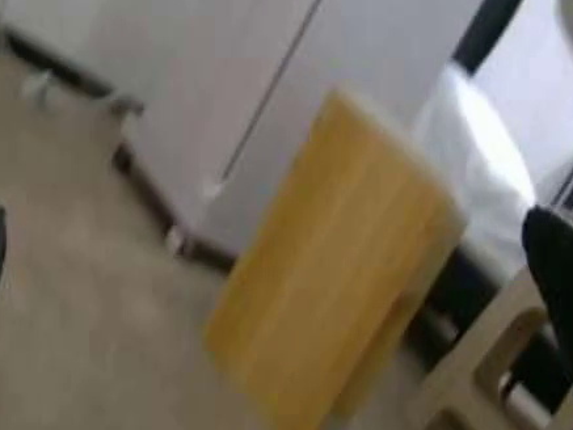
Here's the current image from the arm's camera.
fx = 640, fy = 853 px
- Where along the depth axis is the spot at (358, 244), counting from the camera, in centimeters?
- Maybe 99.2 cm.
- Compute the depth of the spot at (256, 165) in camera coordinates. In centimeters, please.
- The depth is 129.4 cm.
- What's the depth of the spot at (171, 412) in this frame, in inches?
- Roughly 33.2 in.
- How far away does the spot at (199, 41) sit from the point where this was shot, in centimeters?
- That's 131.9 cm.
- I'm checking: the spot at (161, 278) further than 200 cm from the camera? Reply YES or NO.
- NO
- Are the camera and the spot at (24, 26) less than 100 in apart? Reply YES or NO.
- YES
